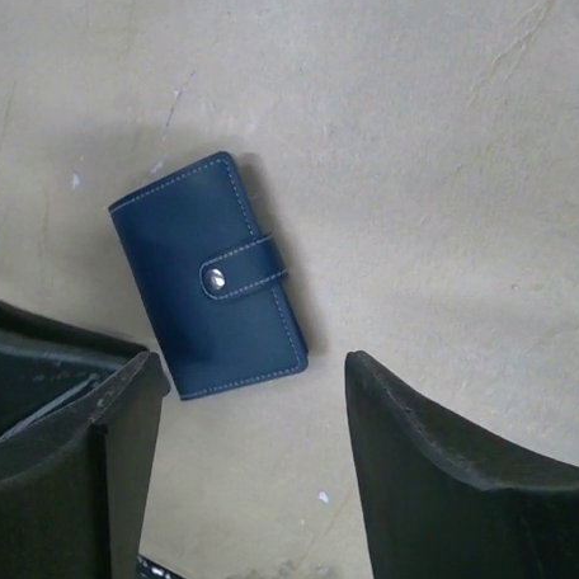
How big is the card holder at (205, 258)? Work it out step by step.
Actual size ≈ 10.2 cm
Edge pixels: (173, 174), (251, 383)
Size in pixels = √((251 - 173)² + (383 - 174)²) = 223 px
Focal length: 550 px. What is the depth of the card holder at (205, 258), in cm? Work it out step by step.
Depth = focal length · actual size / size in pixels = 550 · 10.2 / 223 = 25.2 cm
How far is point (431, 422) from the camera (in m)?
0.09
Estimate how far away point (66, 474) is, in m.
0.07
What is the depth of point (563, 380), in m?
0.22
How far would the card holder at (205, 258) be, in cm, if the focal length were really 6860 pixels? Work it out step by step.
Depth = focal length · actual size / size in pixels = 6860 · 10.2 / 223 = 313.8 cm
